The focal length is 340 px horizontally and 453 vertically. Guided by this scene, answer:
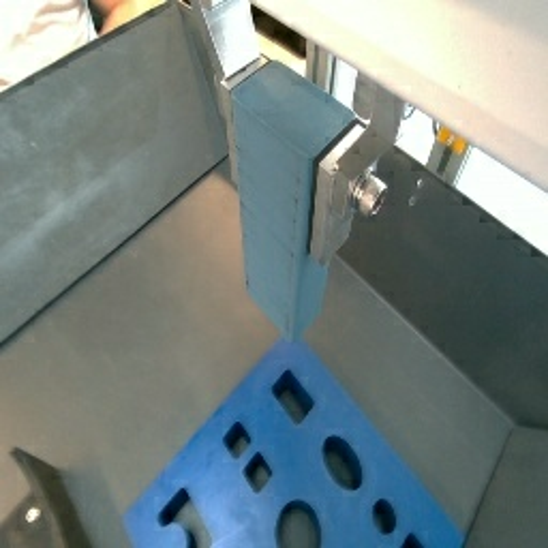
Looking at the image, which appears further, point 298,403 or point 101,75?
point 101,75

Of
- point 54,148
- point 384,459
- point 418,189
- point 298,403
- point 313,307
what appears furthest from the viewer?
point 54,148

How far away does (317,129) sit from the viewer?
113 millimetres

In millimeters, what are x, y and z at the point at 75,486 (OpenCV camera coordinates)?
(-216, 180, 371)

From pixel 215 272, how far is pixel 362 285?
216mm

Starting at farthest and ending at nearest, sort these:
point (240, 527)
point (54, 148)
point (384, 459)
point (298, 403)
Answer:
1. point (54, 148)
2. point (298, 403)
3. point (384, 459)
4. point (240, 527)

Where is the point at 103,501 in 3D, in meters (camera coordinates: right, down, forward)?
(-0.181, 0.189, 0.364)

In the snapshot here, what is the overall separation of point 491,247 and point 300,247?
29.0 centimetres

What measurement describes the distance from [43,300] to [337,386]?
41.5cm

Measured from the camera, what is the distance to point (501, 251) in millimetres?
328

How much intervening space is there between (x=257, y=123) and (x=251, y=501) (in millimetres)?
286

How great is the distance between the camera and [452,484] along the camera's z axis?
36.6cm

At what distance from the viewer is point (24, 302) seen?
460 mm

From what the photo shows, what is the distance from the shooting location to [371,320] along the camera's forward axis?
0.457 metres

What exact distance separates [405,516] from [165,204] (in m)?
0.463

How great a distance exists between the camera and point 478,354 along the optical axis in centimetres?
39.3

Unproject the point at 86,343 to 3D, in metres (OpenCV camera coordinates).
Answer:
(-0.245, 0.071, 0.449)

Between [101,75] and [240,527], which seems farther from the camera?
[101,75]

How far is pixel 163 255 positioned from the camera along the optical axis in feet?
1.677

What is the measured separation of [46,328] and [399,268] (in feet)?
1.584

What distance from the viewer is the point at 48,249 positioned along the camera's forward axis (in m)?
0.469

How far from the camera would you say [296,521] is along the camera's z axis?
13.68 inches

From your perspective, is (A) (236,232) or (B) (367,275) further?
(A) (236,232)
